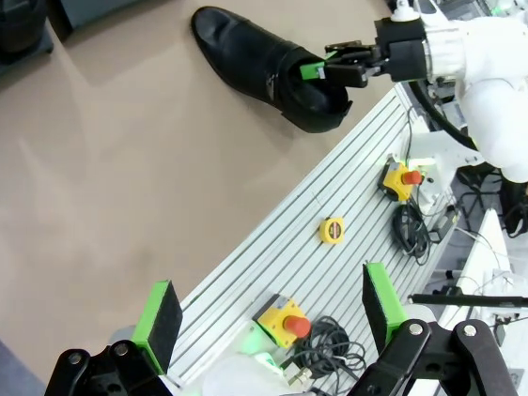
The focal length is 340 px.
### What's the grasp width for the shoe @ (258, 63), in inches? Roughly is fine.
4 in

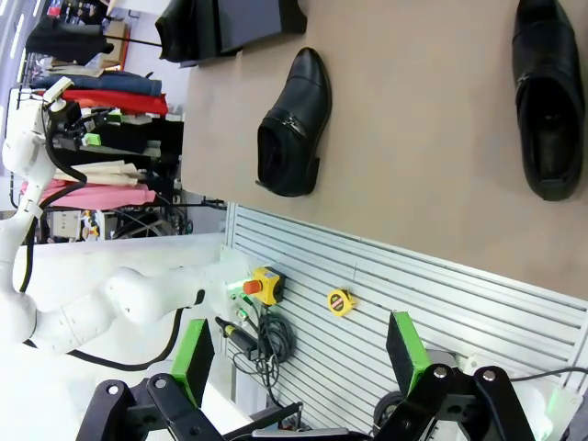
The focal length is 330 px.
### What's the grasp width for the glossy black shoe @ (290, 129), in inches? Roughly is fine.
4 in

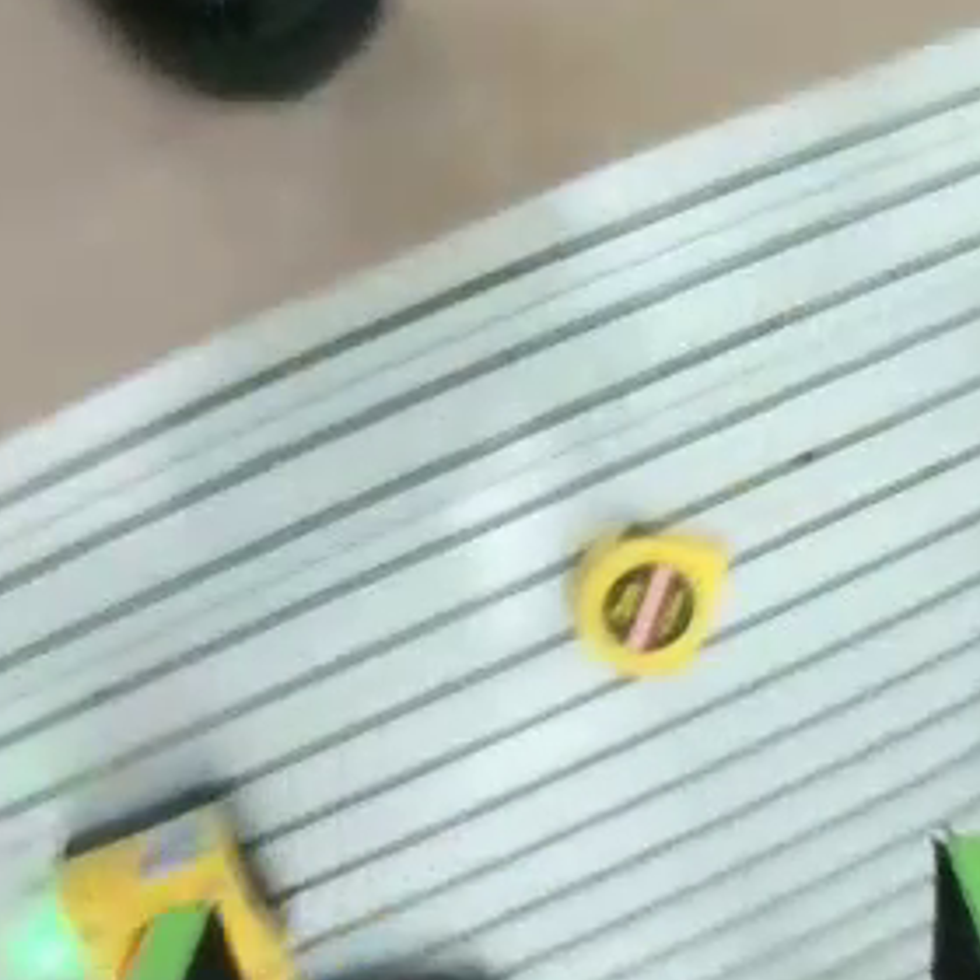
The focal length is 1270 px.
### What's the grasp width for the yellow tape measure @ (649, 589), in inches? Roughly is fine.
2 in

